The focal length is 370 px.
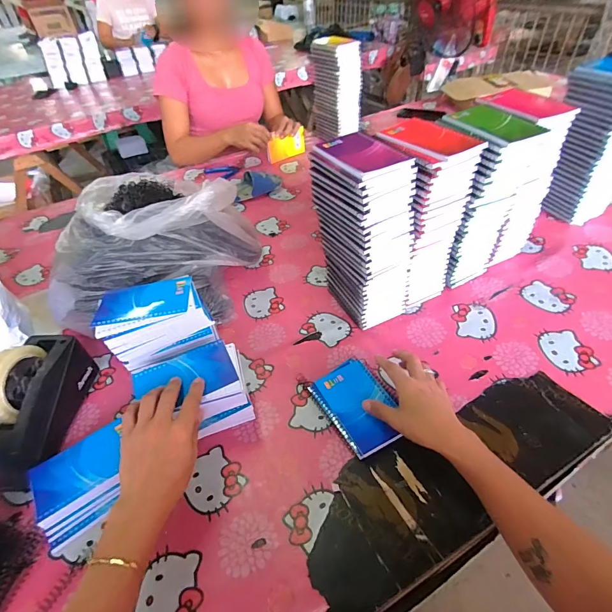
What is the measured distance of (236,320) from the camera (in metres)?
0.706

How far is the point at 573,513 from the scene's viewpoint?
1345mm

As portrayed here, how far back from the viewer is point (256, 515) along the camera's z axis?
46.3 centimetres

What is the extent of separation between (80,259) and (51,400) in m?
0.215

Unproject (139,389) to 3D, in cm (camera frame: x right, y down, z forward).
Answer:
(-22.4, 11.2, 50.4)

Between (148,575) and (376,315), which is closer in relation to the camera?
(148,575)

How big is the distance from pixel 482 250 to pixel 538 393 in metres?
0.276

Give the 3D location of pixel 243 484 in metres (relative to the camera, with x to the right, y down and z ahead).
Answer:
(-0.083, 0.235, 0.493)

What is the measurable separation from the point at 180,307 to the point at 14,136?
1.912 meters

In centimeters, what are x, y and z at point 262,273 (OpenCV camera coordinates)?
(-9.4, -7.2, 81.3)

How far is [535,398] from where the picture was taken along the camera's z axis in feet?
1.805

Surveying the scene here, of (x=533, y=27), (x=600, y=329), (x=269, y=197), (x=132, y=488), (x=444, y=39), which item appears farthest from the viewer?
(x=444, y=39)

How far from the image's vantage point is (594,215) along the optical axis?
0.850m

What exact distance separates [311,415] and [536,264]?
1.854 ft

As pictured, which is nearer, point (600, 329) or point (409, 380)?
point (409, 380)

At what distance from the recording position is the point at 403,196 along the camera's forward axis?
1.726 ft

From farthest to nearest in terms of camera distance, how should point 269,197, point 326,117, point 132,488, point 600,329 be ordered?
point 326,117 > point 269,197 > point 600,329 > point 132,488

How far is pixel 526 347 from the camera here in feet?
2.014

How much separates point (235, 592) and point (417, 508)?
228 mm

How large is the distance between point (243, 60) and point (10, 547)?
138.7 centimetres

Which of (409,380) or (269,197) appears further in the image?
(269,197)

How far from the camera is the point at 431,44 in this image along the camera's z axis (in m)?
2.120

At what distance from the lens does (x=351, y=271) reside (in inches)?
23.68
